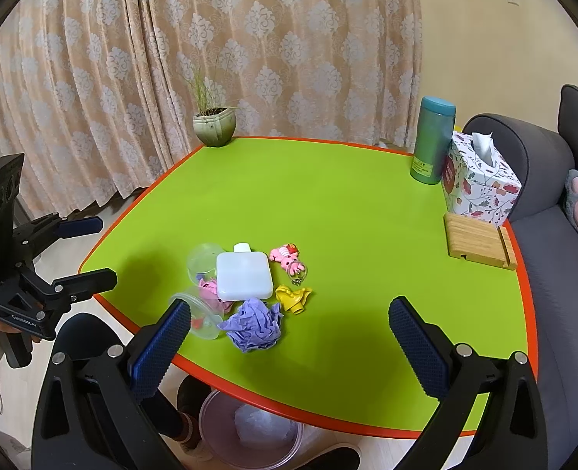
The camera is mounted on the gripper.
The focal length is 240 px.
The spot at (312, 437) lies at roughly 0.45 m from the camera.
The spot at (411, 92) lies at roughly 0.97 m from the camera.
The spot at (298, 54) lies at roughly 0.86 m from the camera.
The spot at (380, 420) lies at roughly 0.15 m from the camera.
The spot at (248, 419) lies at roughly 0.48 m from the camera.
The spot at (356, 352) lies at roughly 0.20 m from the camera.
